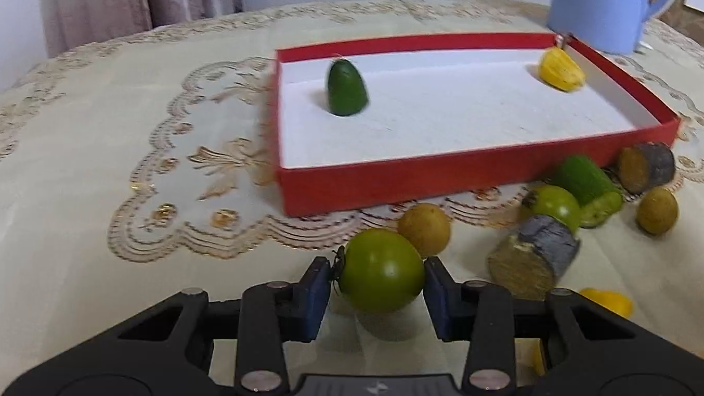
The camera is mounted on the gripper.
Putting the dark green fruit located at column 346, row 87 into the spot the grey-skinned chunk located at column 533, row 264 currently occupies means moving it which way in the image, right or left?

Right

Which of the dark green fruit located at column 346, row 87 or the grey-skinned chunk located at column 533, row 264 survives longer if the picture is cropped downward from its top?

The grey-skinned chunk

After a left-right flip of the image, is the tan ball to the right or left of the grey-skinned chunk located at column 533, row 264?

Right

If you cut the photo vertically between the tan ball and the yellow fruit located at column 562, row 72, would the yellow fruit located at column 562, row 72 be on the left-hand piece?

No

